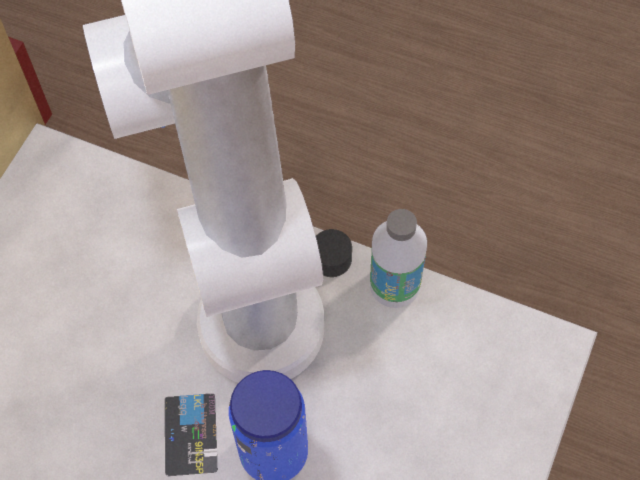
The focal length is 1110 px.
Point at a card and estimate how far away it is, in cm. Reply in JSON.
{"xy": [190, 434], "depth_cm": 115.5}
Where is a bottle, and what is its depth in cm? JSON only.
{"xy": [397, 260], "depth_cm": 112.6}
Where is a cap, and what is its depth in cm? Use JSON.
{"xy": [334, 252], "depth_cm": 122.1}
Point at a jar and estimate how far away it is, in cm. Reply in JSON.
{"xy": [269, 425], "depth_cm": 100.4}
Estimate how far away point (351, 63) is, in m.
2.18
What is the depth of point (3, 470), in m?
1.14
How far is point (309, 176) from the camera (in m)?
2.06
